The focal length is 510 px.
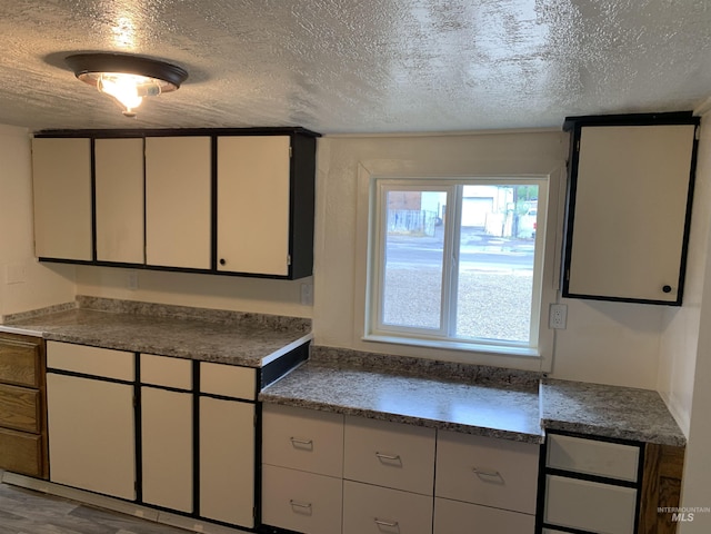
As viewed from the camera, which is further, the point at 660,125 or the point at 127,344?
the point at 127,344

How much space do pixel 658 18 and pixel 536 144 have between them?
4.84 feet

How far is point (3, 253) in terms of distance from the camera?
3.04 metres

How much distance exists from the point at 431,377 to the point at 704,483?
1.24 m

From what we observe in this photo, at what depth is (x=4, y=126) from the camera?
2.99 m

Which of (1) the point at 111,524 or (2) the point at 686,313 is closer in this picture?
(2) the point at 686,313

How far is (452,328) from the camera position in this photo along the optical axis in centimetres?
286

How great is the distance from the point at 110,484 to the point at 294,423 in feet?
3.92

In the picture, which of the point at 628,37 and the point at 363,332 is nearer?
the point at 628,37

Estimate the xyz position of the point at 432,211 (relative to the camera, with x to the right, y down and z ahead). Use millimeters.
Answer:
(427, -304, 2830)

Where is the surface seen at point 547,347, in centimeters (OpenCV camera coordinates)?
(97, 41, 260)

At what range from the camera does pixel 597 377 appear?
2.54 metres

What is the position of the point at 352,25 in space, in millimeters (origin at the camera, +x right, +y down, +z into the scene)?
(-6, -553, 1172)

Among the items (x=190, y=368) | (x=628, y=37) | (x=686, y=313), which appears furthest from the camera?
(x=190, y=368)

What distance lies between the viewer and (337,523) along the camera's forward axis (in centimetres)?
245

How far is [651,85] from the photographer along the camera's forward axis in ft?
5.42

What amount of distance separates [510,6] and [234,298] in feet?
8.22

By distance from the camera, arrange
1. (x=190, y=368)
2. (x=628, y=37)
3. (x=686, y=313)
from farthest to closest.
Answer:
(x=190, y=368), (x=686, y=313), (x=628, y=37)

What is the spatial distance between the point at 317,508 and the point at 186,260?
151 centimetres

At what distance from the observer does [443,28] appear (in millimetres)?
1171

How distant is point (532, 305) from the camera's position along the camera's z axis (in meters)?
2.69

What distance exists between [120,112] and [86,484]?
2.04 meters

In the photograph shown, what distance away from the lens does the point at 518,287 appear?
8.95ft
